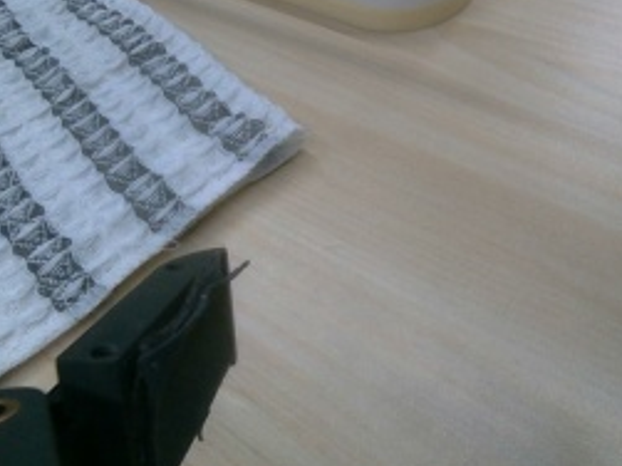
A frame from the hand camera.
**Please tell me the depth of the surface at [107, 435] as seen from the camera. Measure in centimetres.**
7 cm

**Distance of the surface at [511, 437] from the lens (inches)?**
5 in

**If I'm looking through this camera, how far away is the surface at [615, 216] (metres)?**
0.15 m

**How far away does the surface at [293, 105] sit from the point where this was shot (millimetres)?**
200 mm

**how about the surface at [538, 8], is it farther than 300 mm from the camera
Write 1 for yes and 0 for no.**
0

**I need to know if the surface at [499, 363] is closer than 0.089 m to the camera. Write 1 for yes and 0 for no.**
0

